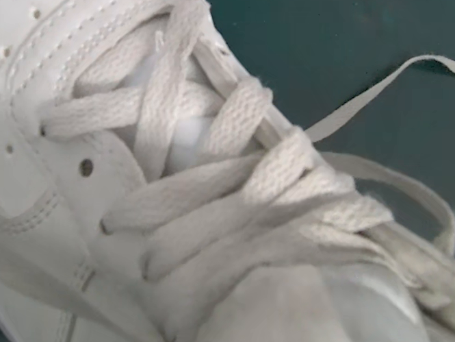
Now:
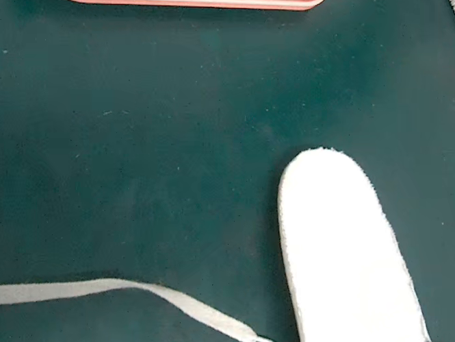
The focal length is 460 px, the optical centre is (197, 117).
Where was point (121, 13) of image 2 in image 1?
out of view
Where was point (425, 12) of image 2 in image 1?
out of view
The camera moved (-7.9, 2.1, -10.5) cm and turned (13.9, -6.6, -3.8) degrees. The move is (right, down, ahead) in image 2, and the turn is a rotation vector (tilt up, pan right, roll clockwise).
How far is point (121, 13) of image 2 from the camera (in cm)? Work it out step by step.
Same point in image 1: out of view, so can't triangulate
Estimated depth ≈ 27.3 cm
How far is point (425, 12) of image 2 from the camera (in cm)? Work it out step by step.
Same point in image 1: out of view, so can't triangulate
Estimated depth ≈ 38.8 cm
